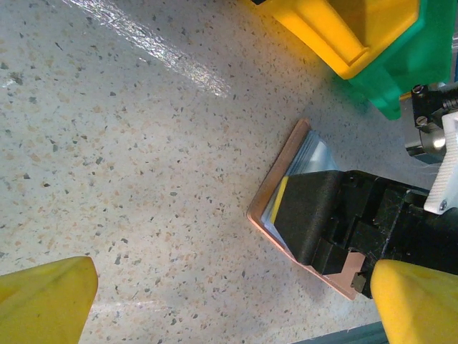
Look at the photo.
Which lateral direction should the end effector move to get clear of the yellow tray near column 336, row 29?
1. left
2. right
1.
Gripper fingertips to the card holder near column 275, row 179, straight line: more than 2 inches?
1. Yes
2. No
1.
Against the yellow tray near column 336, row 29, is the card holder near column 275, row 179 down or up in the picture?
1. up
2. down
2.
